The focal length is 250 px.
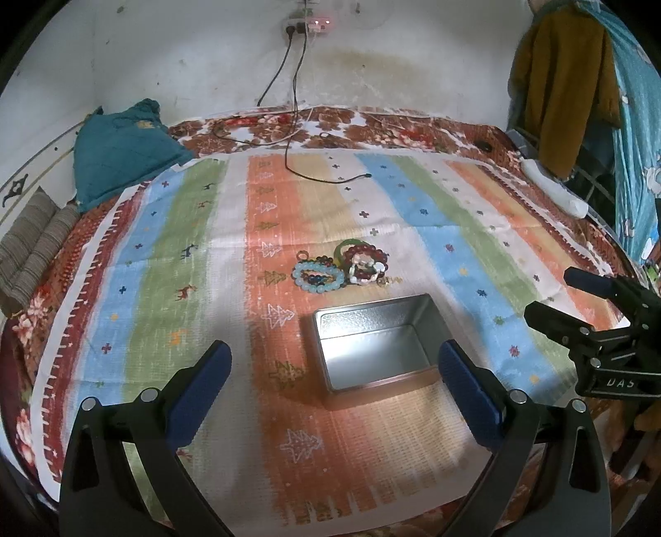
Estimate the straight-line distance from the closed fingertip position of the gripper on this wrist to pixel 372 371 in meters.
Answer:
0.178

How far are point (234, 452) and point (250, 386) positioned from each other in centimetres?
7.8

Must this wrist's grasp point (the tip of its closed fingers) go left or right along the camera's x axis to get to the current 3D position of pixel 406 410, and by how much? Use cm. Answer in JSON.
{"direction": "right", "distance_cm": 8.1}

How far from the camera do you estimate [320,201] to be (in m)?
0.520

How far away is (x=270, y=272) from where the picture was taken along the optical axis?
374 millimetres

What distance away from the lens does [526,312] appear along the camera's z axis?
131 millimetres

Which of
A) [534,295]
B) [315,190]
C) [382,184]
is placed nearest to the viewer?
[534,295]

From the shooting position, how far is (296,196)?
1.730 ft

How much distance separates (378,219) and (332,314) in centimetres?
28.3

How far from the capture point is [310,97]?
873 mm

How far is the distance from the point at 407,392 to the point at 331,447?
10.8 cm

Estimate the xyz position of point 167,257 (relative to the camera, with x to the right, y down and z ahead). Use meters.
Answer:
(-0.292, -0.026, 0.373)

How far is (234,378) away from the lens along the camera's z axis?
0.828ft

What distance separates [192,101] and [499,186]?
4.105ft

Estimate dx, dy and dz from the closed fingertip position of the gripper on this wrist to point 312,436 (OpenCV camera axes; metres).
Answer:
(-0.023, 0.134, 0.091)

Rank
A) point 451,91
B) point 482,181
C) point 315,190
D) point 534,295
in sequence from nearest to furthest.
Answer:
point 534,295 < point 315,190 < point 482,181 < point 451,91

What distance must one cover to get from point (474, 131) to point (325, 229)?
3.501 ft

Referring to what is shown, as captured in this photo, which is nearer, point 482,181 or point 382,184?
point 382,184

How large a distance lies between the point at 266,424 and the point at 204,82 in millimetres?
1143

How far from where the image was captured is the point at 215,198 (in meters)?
0.500

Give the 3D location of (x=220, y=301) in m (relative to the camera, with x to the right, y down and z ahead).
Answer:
(-0.159, 0.040, 0.328)

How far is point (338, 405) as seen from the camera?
0.233 metres

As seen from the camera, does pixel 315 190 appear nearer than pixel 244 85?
Yes

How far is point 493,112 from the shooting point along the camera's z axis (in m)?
0.984

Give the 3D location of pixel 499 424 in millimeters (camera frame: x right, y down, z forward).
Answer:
(50, 46, 55)

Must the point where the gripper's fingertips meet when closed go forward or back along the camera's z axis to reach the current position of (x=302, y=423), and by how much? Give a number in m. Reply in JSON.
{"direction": "forward", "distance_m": 0.100}

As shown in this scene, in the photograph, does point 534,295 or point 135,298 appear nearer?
point 135,298
